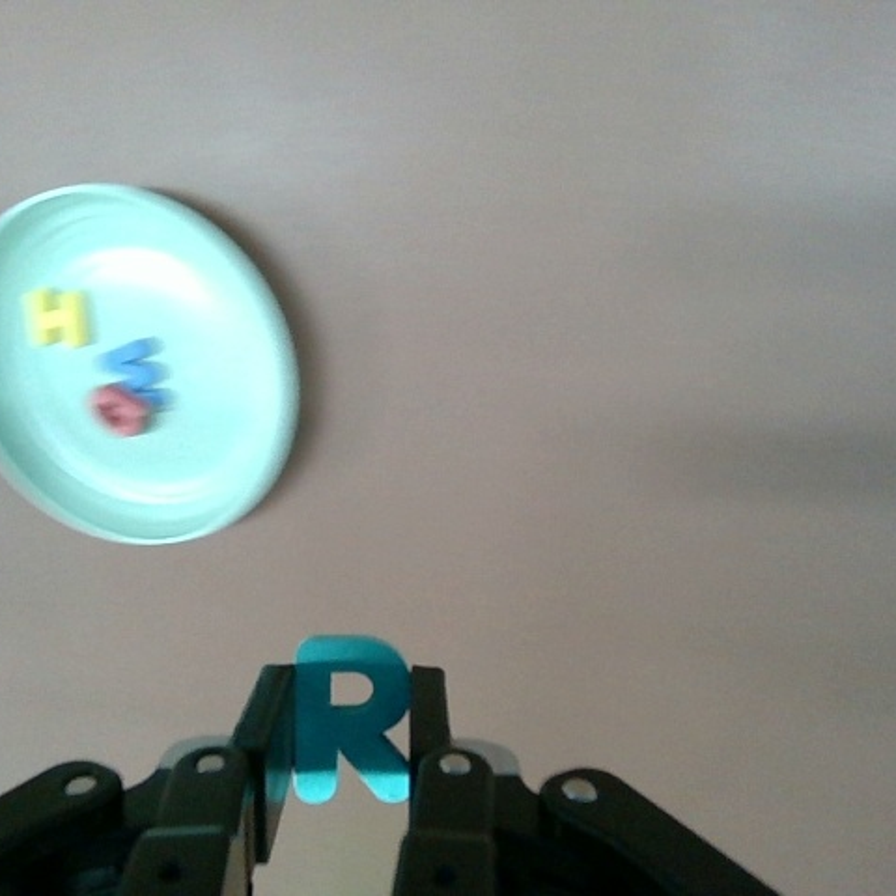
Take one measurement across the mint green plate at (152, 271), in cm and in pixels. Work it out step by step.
Real span ≈ 19.8 cm
Opposite edges: (123, 187), (123, 540)
Span in the image = 540 − 187 = 353 px
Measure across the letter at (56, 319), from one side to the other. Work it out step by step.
Real span ≈ 2.7 cm
Opposite edges: (56, 292), (56, 340)
Span in the image = 340 − 292 = 48 px
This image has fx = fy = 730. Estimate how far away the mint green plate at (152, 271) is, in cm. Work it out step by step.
Distance = focal length × real span / span in the image = 730 × 19.8 / 353 = 40.9 cm
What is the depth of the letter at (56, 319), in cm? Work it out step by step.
Distance = focal length × real span / span in the image = 730 × 2.7 / 48 = 41.1 cm
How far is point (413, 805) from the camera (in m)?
0.107
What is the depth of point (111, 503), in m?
0.435
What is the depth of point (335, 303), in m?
0.380
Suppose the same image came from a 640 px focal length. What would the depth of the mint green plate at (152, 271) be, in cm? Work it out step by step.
Distance = focal length × real span / span in the image = 640 × 19.8 / 353 = 35.9 cm
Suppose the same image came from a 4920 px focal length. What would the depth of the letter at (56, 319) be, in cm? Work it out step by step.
Distance = focal length × real span / span in the image = 4920 × 2.7 / 48 = 276.8 cm
